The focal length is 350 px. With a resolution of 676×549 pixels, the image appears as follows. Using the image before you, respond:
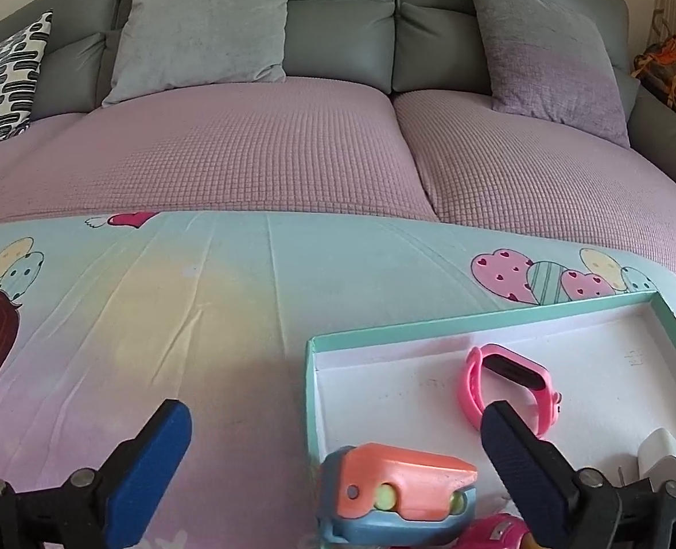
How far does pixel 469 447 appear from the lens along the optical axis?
15.8cm

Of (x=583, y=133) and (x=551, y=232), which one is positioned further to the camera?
(x=583, y=133)

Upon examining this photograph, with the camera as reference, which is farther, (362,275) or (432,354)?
(362,275)

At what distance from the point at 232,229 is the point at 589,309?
0.279 meters

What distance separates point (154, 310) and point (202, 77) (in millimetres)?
574

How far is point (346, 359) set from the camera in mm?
185

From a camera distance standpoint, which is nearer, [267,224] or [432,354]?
[432,354]

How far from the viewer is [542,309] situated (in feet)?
0.627

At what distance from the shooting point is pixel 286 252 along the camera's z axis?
0.842ft

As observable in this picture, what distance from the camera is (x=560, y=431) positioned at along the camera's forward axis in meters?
0.160

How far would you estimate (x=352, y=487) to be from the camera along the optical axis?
106mm

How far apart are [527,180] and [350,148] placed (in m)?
0.223

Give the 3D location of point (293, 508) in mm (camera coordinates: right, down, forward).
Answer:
(-21, 109, 138)

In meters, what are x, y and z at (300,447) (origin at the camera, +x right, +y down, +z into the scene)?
(-0.018, 0.086, 0.160)

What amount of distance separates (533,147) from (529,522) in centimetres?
53.2

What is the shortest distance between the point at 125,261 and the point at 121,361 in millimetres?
94

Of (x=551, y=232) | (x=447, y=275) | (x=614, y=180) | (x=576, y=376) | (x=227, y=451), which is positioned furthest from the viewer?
(x=614, y=180)

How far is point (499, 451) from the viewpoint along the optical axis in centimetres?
8.7

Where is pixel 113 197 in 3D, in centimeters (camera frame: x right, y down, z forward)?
(-25.1, -9.2, 33.3)

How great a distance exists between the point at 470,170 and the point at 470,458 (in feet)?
1.153

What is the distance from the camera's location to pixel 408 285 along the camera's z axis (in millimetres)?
239

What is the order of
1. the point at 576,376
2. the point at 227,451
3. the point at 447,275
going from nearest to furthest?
the point at 227,451, the point at 576,376, the point at 447,275

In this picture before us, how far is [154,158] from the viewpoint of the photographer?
1.235 ft
